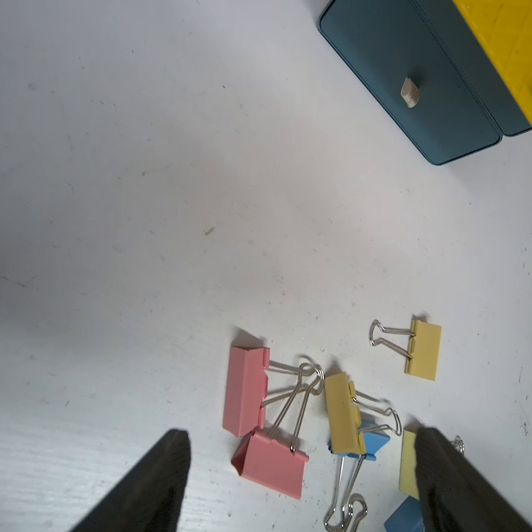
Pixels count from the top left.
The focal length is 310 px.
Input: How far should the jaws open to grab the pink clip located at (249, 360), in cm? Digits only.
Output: 2.8
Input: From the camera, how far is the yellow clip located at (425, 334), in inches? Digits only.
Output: 12.1
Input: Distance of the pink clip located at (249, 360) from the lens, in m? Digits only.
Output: 0.205
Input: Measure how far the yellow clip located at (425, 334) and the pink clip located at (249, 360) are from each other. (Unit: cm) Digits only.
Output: 18.9
